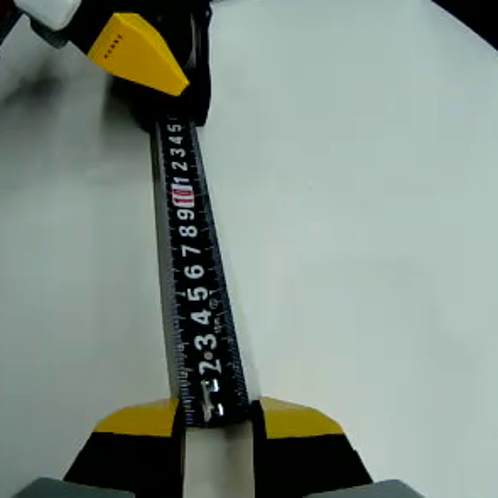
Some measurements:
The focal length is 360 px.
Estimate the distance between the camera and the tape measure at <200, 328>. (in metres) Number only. 0.129
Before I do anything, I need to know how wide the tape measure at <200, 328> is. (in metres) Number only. 0.025
